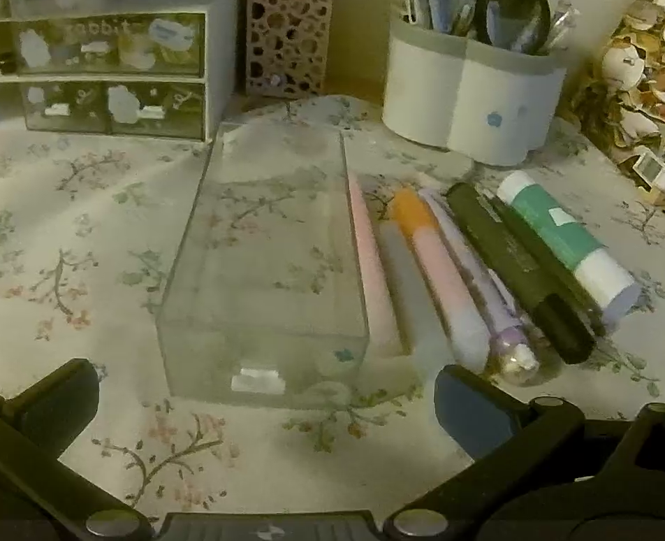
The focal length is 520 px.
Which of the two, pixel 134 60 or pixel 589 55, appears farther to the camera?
pixel 589 55

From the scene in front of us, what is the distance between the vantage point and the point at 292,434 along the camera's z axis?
0.619 feet

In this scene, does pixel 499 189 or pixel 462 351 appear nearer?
pixel 462 351

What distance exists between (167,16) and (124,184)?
0.112 m

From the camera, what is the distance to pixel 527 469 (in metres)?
0.074

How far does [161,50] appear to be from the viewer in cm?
30.2

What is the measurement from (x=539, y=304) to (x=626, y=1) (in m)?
0.383

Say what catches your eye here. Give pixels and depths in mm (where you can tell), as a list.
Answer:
- pink perforated cup (289, 39): 391 mm
- lilac pen (488, 315): 231 mm
- white pen holder (474, 105): 341 mm
- clear plastic box (272, 273)
- black marker (523, 266): 242 mm
- pink pen (369, 259): 270 mm

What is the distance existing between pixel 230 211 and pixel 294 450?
15.2cm

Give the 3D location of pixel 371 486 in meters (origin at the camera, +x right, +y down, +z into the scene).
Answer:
(0.016, 0.077, 0.176)

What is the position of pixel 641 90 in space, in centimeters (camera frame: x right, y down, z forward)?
(27.5, -15.0, 37.7)

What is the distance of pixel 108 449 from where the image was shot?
0.170 meters

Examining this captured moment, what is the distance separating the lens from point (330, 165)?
345mm

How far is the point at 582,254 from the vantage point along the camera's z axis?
261mm

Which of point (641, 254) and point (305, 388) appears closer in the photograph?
point (305, 388)

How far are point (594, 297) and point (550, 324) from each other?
4.7 centimetres

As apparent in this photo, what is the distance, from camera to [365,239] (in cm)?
27.8

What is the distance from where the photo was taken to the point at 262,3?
369mm
